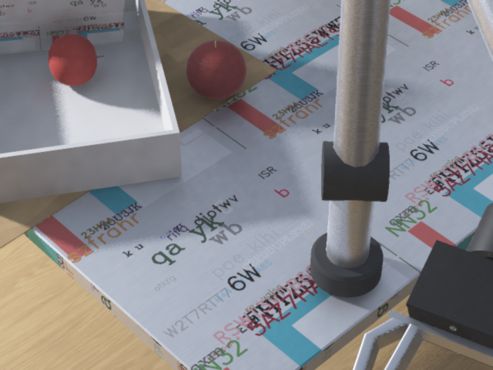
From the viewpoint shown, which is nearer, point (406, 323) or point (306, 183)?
point (406, 323)

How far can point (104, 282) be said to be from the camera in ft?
4.43

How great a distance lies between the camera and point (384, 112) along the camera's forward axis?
1.57 m

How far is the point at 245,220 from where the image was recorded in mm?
1425

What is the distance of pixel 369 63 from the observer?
3.779 feet

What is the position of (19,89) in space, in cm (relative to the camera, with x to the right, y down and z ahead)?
(-31.7, -13.3, 160.2)

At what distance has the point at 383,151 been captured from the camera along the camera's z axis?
1.23m

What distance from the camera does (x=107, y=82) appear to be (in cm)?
161.5

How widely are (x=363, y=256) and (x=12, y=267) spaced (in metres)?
1.09

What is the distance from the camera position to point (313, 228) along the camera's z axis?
1.41 metres

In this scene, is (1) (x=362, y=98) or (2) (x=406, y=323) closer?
(2) (x=406, y=323)

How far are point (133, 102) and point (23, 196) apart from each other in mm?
227

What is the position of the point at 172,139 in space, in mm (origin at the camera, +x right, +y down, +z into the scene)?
(-93, -56, 1433)

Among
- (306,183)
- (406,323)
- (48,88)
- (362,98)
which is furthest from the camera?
(48,88)

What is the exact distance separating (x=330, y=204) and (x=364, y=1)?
0.26 m

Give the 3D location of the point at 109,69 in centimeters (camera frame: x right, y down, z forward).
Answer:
(-19.5, -16.4, 163.5)

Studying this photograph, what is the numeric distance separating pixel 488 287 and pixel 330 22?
3.239ft

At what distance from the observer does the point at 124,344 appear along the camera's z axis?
2.10 m

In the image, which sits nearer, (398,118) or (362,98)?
(362,98)

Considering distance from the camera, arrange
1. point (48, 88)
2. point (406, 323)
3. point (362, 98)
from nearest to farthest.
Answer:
1. point (406, 323)
2. point (362, 98)
3. point (48, 88)

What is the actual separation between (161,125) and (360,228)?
385mm

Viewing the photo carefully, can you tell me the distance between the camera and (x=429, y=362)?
2.07 m

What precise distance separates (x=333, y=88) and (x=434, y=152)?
0.603ft
